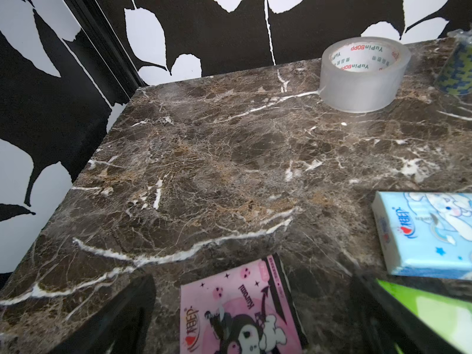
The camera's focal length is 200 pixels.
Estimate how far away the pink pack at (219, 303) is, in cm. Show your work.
True size ≈ 7.1 cm
Endpoints: (180, 303), (292, 303)
Size in pixels = 292 − 180 = 112 px
Distance = focal length × true size / size in pixels = 200 × 7.1 / 112 = 12.7 cm
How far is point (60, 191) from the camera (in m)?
0.280
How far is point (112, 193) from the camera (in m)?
0.237
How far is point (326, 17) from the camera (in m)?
0.339
